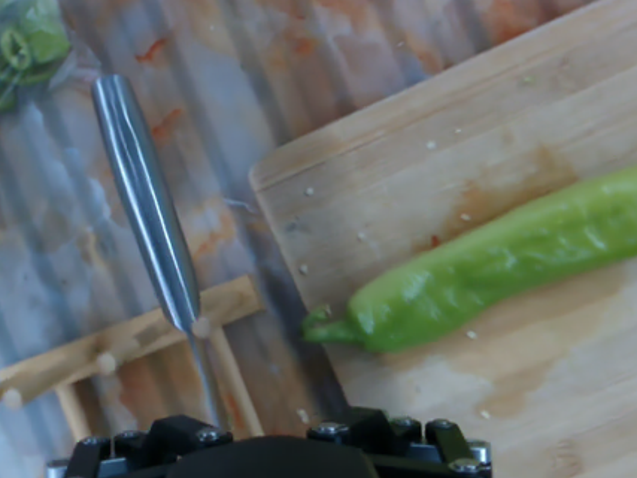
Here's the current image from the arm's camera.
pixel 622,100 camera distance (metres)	0.36
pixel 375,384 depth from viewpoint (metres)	0.37
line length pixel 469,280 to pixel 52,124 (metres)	0.25
